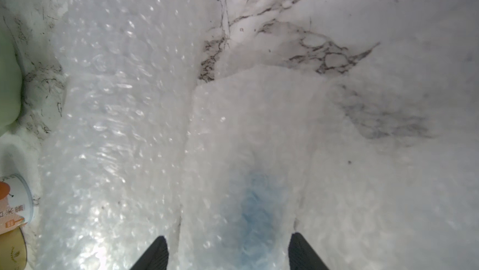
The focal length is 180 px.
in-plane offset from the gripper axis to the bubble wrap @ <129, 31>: Left: 5.0 cm, then up: 9.4 cm.
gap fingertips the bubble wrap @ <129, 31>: 11.8 cm.
